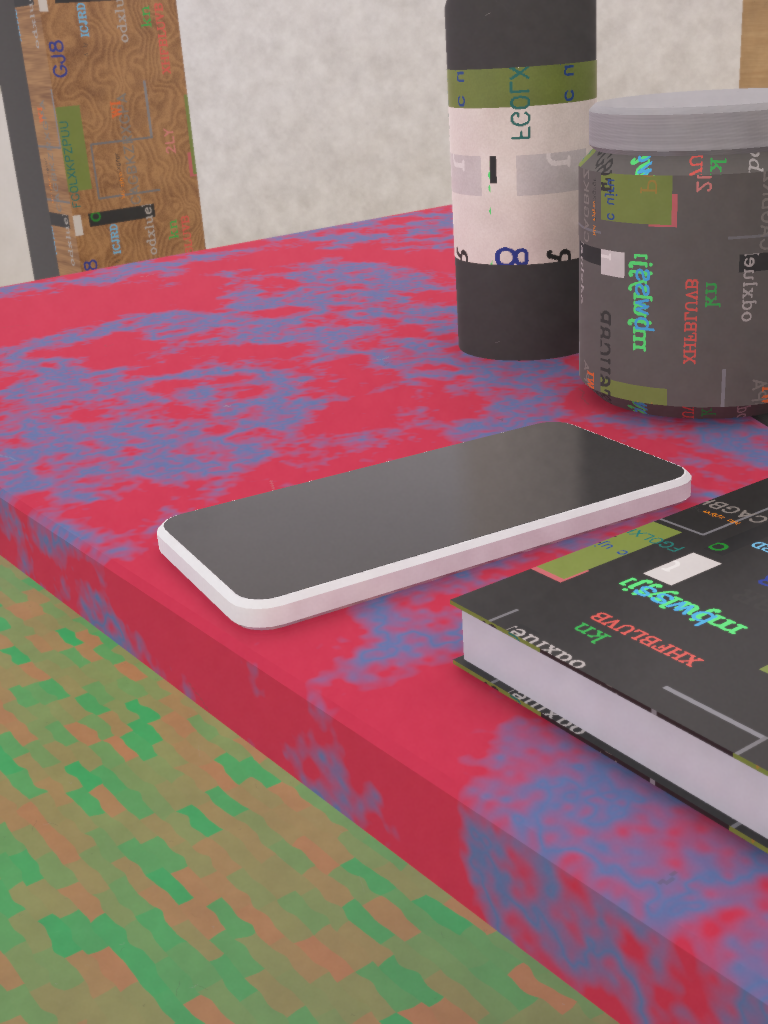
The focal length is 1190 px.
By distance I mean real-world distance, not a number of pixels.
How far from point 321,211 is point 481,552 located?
398.2 centimetres

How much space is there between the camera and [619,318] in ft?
1.334

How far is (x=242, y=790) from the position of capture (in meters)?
1.401

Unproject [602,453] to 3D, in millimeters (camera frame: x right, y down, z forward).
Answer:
(67, -18, 364)

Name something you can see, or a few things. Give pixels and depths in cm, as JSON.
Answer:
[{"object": "phone", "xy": [412, 520], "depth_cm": 32.5}]

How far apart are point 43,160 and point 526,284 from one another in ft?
4.483

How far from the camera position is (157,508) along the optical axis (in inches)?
14.49

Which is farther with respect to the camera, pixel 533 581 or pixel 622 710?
pixel 533 581

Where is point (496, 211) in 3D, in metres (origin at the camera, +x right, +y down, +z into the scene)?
(0.045, -0.120, 0.478)

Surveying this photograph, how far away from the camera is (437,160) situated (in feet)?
12.995

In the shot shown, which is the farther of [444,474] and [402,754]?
[444,474]

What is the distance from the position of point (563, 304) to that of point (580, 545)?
0.641 feet

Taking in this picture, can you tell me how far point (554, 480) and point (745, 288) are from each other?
0.330 ft

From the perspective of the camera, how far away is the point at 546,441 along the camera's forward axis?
377mm

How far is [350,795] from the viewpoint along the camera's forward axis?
0.257 metres

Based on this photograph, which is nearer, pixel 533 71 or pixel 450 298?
pixel 533 71

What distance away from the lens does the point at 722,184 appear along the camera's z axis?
37.4cm

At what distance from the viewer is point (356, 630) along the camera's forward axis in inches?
11.22
